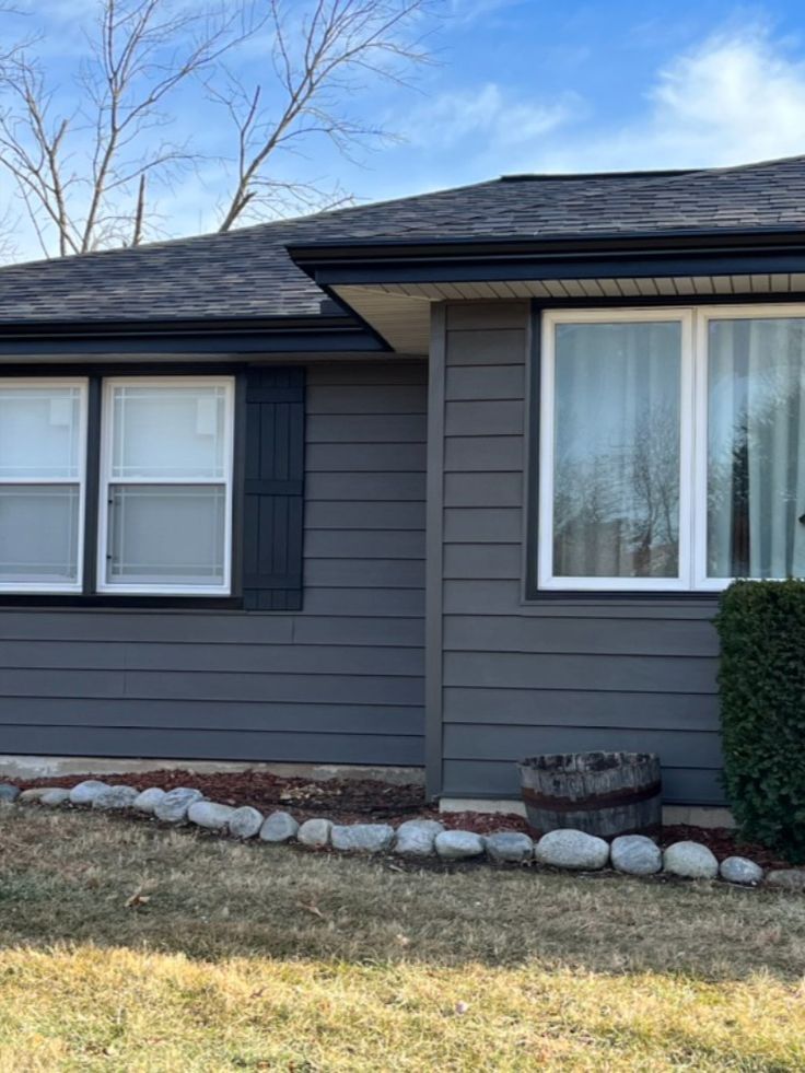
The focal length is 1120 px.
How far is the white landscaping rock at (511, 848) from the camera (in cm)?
490.2
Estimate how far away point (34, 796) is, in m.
6.053
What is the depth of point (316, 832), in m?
5.191
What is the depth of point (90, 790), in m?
5.906
